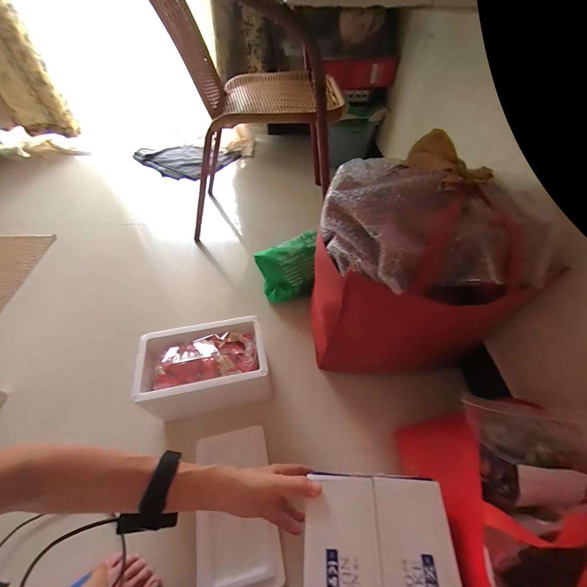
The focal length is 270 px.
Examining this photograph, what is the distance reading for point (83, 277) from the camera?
108.3 cm

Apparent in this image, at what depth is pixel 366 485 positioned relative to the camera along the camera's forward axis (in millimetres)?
355

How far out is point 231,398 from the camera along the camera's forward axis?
2.139 ft

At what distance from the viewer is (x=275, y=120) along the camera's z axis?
668 millimetres

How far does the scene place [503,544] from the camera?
0.32 m

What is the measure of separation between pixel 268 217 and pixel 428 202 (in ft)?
4.80

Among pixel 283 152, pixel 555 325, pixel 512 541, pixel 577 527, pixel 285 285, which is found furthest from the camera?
pixel 283 152

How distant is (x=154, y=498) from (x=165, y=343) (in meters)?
0.28

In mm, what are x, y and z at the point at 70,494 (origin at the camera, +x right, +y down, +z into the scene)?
(-231, 208, 277)

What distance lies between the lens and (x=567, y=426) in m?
0.35

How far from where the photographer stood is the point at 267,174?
5.310ft

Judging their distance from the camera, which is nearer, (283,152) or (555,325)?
(555,325)

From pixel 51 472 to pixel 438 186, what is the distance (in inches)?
22.54

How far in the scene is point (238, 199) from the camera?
68.15 inches

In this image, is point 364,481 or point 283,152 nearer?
point 364,481

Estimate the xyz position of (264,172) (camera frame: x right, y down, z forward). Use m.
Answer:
(-0.174, -0.722, 1.605)

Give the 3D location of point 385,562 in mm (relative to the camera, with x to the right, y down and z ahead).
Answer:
(107, 313, 312)

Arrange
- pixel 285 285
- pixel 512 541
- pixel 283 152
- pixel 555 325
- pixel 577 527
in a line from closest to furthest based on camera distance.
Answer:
pixel 577 527
pixel 512 541
pixel 555 325
pixel 285 285
pixel 283 152

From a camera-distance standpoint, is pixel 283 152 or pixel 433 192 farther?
pixel 283 152

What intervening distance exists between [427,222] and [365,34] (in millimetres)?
980

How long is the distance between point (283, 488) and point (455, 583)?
0.21 metres

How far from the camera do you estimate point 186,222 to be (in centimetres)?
147.9

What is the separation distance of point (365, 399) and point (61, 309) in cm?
120.2
